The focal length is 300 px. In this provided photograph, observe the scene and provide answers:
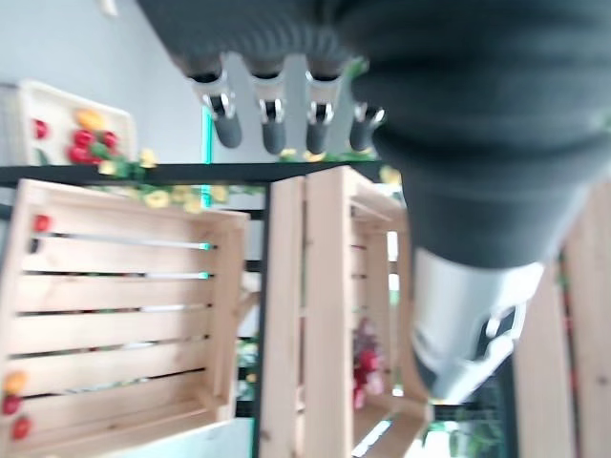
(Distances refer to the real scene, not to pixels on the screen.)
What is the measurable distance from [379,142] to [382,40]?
23 mm

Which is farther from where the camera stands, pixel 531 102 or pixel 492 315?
pixel 492 315

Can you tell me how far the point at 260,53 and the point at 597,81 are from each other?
0.073 m

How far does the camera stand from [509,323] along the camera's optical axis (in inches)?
3.94

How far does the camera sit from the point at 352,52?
65mm

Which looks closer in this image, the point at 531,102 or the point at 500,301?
the point at 531,102

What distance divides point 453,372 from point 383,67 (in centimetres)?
10.4

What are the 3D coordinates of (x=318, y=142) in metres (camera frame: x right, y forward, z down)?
(0.004, 0.183, -0.063)

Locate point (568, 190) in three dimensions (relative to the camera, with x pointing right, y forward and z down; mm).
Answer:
(52, 60, -11)

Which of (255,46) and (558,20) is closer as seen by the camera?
(558,20)

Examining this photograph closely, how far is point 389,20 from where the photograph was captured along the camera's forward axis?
0.173 feet

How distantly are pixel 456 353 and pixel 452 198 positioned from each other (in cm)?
6.3

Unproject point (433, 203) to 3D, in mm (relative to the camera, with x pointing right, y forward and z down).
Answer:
(29, 71, -10)

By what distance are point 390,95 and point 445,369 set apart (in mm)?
98

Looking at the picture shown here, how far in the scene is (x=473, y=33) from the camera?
0.154 ft

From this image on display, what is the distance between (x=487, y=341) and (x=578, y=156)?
65mm

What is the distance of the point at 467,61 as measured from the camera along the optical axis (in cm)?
5.0

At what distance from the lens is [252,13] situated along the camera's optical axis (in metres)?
0.067

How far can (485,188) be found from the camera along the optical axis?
0.061m

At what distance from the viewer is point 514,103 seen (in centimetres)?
5.1

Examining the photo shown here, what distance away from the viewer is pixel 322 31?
71mm
